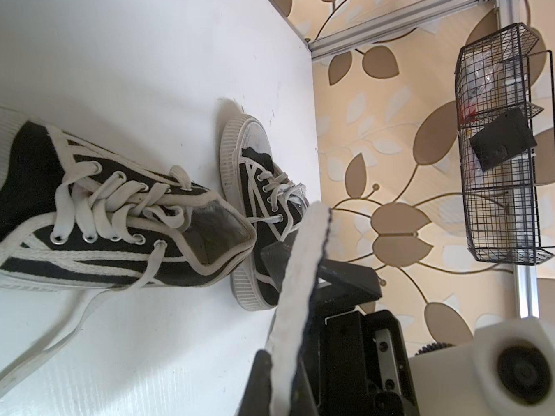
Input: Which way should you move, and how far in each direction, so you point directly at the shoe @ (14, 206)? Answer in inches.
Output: 5.5 inches left and 0.9 inches up
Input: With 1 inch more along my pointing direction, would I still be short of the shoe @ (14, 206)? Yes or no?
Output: yes
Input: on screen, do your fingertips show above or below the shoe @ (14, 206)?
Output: below
